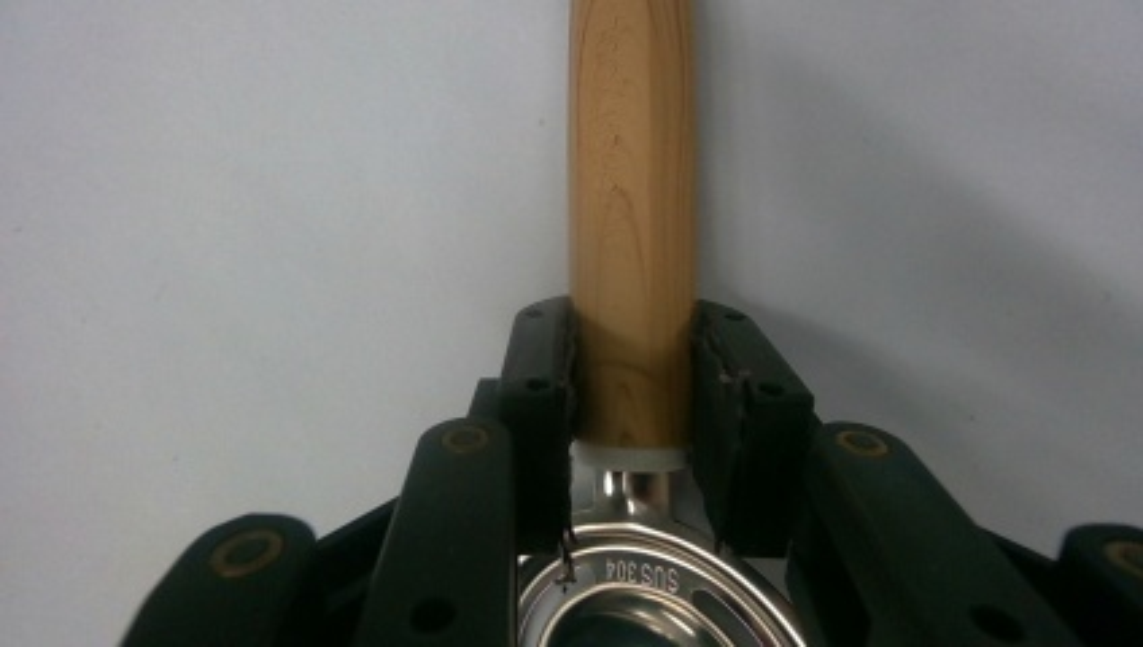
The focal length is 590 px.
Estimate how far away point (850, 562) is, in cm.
5.8
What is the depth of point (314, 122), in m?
0.129
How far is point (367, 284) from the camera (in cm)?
12.7
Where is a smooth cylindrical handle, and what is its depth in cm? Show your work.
Position in the image: (632, 101)
Opposite edges: (572, 225), (694, 225)
Size in the image = 694 - 572 = 122 px
Actual size ≈ 1.9 cm
Depth = focal length · actual size / size in the image = 590 · 1.9 / 122 = 9.2 cm
